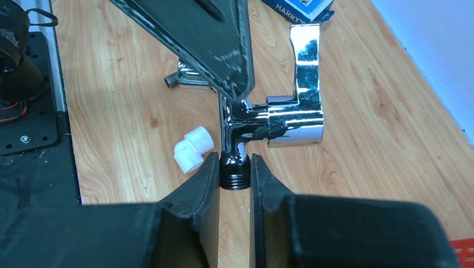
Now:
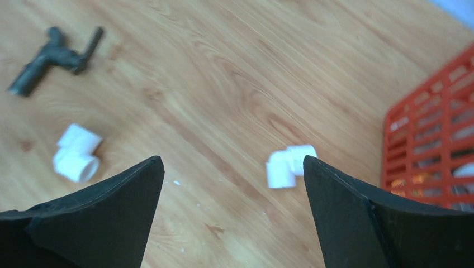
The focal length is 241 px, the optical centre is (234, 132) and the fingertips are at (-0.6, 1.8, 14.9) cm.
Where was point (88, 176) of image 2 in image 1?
[190, 171]
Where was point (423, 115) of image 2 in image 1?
out of view
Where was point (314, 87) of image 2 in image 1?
[380, 192]
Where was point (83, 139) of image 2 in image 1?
[205, 142]
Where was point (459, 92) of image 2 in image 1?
out of view
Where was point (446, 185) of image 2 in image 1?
out of view
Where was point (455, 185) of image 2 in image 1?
out of view
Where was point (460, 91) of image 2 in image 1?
out of view
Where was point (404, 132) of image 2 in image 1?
out of view
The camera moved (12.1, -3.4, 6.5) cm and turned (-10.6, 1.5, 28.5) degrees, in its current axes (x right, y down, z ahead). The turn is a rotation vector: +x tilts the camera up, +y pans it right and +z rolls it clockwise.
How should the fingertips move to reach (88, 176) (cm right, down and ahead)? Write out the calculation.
Match in image 1: (190, 171)
Lens distortion: small
With the camera's turn undone = (190, 171) rotated by (10.6, -1.5, -28.5) degrees = (197, 145)
Disparity in x = 197 - 88 = 109 px
Pixels from centre = 197 - 234 = -37 px
Depth = (focal length * move right - pixels from centre * move ahead) / disparity = (241 * 12.1 - (-37) * 6.5) / 109 = (2916.1 - (-240.5)) / 109 = 3156.6 / 109 = 29.0 cm
Right of the camera ≈ -17.9 cm
Down from the camera ≈ 5.4 cm
Offset = (right, down, depth) - fingertips = (-17.9, 5.4, 29.0) - (-0.6, 1.8, 14.9) = (-17.3, 3.6, 14.1) cm
Between the fingers? no
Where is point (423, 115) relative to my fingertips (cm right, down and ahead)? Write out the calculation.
Match in image 1: out of view, so can't triangulate
Depth ≈ 25.1 cm
Right of the camera ≈ 20.0 cm
Down from the camera ≈ -1.8 cm
Offset = (right, down, depth) - fingertips = (20.0, -1.8, 25.1) - (-0.6, 1.8, 14.9) = (20.6, -3.6, 10.2) cm
Between the fingers? no
